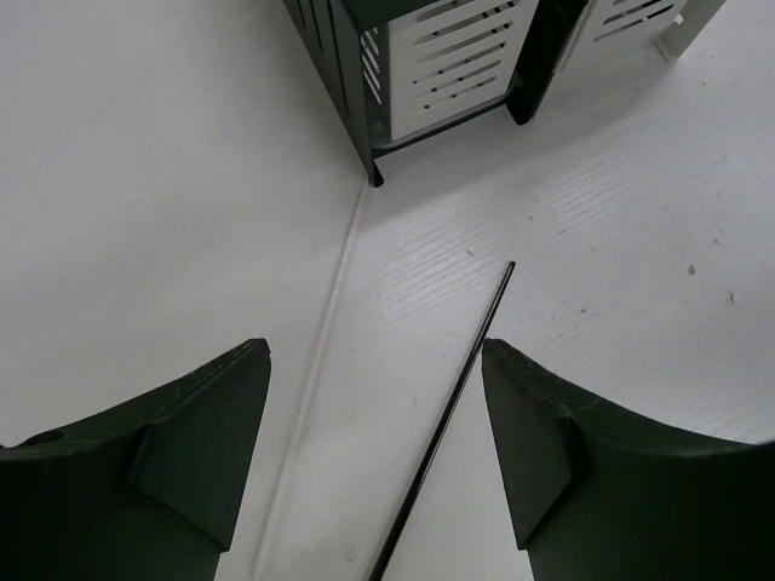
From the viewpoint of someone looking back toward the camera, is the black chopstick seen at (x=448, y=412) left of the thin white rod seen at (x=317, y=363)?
yes
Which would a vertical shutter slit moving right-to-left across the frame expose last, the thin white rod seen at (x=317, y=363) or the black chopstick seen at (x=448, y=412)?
the thin white rod
